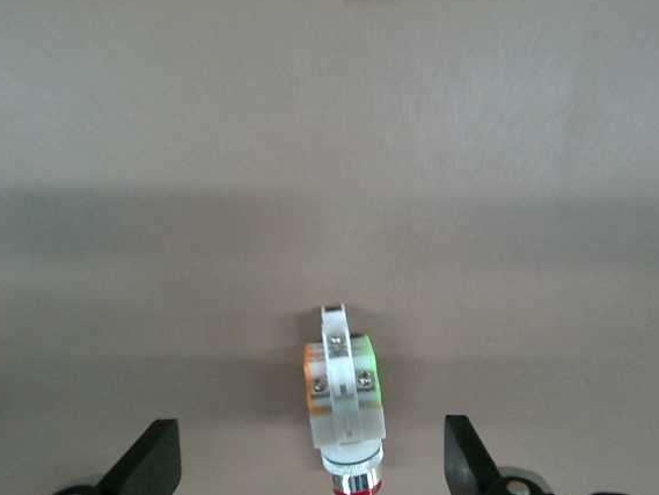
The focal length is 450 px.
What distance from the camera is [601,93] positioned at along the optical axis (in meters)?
0.19

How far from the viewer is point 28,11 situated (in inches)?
6.96

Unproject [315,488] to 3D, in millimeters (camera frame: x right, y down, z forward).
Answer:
(-7, 121, 221)

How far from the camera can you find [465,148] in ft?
0.63

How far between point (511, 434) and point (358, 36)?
0.655 ft

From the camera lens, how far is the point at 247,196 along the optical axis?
0.634ft

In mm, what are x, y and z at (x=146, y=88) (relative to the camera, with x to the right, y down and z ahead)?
(-74, -64, 184)

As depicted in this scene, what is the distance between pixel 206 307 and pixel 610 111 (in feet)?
0.65

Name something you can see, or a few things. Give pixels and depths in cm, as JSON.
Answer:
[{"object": "red button", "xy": [342, 406], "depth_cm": 17.6}]

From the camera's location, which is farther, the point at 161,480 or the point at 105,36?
the point at 105,36

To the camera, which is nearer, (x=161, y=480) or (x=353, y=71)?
(x=161, y=480)

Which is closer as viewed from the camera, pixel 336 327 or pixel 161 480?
pixel 161 480

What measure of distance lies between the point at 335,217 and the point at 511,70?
0.10m

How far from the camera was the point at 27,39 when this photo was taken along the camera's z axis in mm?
179

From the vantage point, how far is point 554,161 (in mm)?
195

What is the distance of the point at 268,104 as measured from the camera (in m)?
0.19

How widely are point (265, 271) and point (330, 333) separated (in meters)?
0.04

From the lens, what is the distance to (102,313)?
0.20 meters
